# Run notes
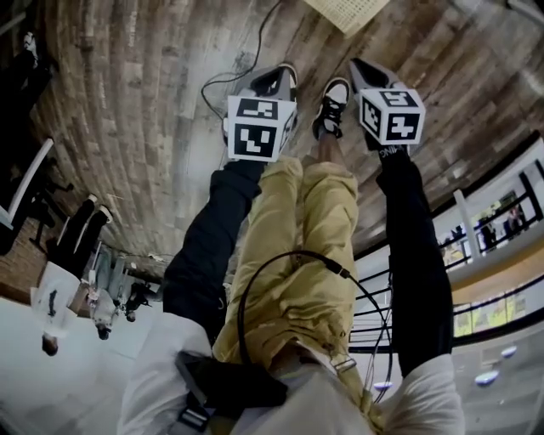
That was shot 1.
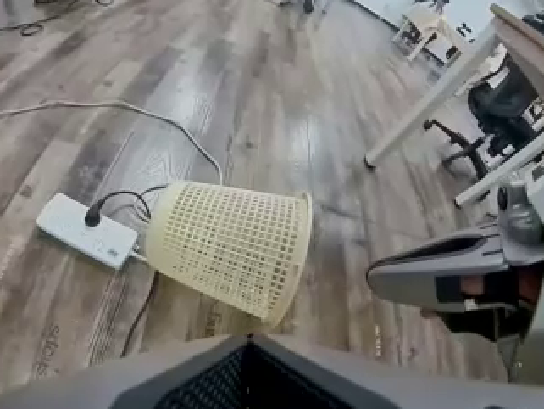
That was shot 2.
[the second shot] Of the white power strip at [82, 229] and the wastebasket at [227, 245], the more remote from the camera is the white power strip.
